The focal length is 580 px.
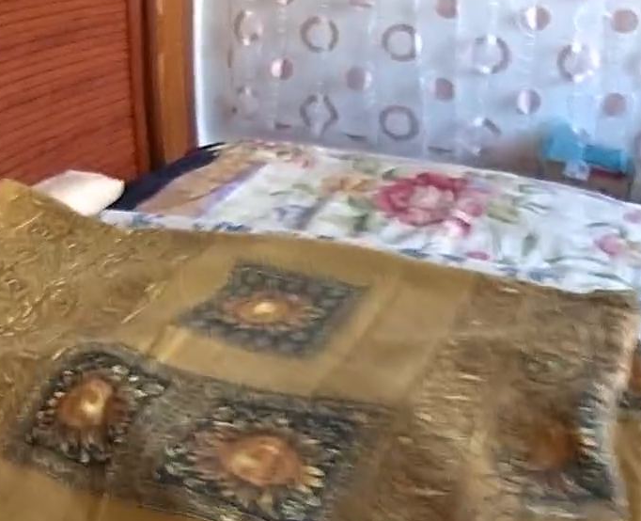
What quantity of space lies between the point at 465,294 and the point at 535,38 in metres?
1.80

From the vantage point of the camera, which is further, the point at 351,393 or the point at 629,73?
the point at 629,73

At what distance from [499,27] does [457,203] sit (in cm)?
100.2

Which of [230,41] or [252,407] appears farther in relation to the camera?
[230,41]

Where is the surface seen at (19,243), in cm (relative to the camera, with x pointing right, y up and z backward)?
(-26.8, 2.8, -46.5)

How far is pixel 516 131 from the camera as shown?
1994mm

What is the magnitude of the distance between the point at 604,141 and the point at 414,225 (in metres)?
1.13

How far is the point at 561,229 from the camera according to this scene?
1155mm

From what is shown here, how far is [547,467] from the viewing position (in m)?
0.22

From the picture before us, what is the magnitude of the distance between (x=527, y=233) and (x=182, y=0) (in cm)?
181.2

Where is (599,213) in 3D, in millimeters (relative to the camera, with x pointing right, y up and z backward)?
(632, 127, -1229)

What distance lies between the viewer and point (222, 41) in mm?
2320

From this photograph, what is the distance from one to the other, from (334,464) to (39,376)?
18.8 centimetres

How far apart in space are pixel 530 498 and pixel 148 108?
1.46 metres

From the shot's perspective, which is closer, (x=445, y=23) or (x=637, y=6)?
(x=637, y=6)

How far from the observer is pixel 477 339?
1.037 ft

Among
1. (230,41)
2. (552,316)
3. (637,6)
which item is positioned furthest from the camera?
(230,41)

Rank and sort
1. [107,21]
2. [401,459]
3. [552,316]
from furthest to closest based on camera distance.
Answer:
[107,21] → [552,316] → [401,459]

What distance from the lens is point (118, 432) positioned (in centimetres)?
26.7

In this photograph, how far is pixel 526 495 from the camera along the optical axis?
8.25 inches

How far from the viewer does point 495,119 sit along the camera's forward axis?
79.24 inches

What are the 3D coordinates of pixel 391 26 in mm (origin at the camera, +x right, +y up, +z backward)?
(219, 876, -2027)

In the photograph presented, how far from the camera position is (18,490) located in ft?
0.79
